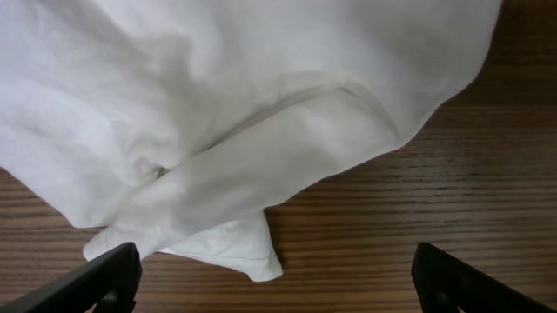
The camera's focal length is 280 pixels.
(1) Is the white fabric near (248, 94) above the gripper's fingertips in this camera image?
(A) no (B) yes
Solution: (B)
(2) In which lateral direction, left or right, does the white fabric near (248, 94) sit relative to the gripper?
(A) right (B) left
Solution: (B)
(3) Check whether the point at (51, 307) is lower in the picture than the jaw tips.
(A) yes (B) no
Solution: (A)
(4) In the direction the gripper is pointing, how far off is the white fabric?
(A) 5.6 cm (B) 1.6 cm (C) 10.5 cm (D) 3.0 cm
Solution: (A)
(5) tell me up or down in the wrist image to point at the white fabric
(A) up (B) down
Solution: (A)
